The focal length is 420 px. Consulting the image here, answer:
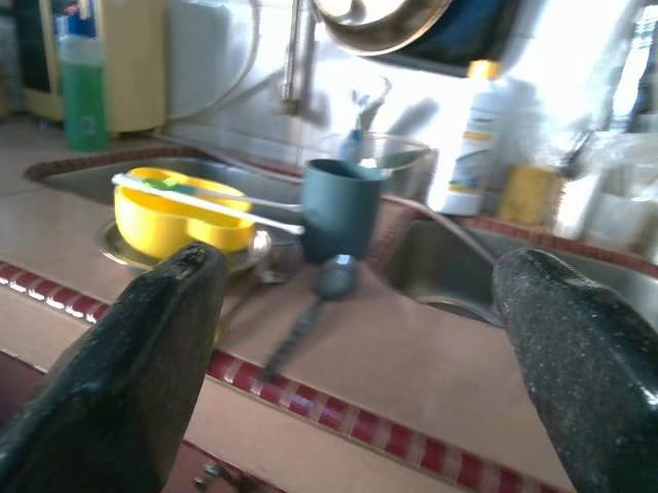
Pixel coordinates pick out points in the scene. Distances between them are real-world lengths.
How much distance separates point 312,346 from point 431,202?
43.1 centimetres

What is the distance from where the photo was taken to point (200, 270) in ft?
0.272

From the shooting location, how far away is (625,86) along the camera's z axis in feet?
1.488

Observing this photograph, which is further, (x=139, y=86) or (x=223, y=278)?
(x=139, y=86)

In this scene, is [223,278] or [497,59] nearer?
[223,278]

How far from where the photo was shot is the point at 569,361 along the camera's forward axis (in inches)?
2.87

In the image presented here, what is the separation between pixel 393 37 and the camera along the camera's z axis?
0.648m

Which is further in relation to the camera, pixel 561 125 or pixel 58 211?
pixel 561 125

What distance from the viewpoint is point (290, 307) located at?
0.333 m

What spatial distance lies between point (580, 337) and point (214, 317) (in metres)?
0.072

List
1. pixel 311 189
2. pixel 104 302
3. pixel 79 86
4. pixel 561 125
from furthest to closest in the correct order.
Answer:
pixel 79 86 → pixel 561 125 → pixel 311 189 → pixel 104 302

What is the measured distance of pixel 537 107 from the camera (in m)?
0.651

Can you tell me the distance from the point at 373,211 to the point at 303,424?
21.0cm

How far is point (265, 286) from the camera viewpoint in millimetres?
358

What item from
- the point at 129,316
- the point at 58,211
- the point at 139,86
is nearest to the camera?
the point at 129,316

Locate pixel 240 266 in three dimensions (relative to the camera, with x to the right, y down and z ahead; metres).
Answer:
(-0.070, 0.021, 0.324)

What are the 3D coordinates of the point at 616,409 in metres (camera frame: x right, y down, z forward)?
(0.043, 0.026, 0.062)

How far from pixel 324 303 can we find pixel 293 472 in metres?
0.131

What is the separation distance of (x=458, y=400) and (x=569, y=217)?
473mm

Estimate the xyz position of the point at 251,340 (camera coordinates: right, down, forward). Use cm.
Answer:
(-5.4, 7.0, 28.7)

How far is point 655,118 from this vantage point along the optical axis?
445 millimetres

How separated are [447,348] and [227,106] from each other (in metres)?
0.703

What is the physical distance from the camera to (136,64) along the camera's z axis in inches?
29.91
